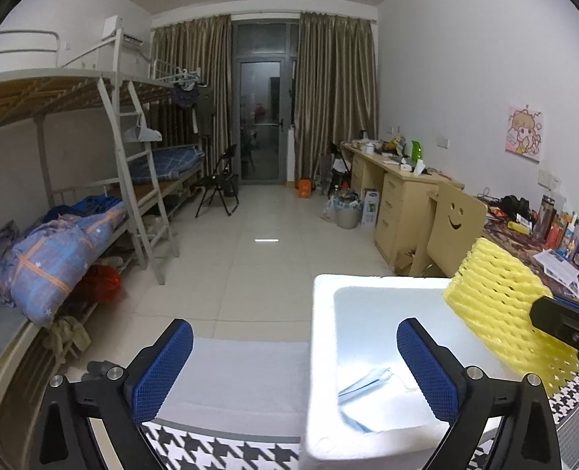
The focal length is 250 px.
(1) Compare the depth of point column 106, row 259 and the pale grey mat at column 244, row 374; which is closer to the camera?
Solution: The pale grey mat at column 244, row 374
(2) Depth of point column 455, row 342 from the viewer?
Solution: About 0.20 m
(3) Is point column 133, row 206 in excess of 0.6 m from the lens? True or false?
Solution: True
(4) Say how far the pale grey mat at column 244, row 374 is from point column 284, row 87.
Solution: About 3.70 m
(5) closer one? point column 341, row 39 / point column 390, row 234
Solution: Point column 390, row 234
(6) Tell me how far it is between point column 390, row 234 and point column 133, row 206.
Solution: About 1.83 m
(7) please estimate depth for point column 250, row 285
Solution: About 1.63 m
(8) Point column 284, row 87 — depth?
Solution: About 3.15 m
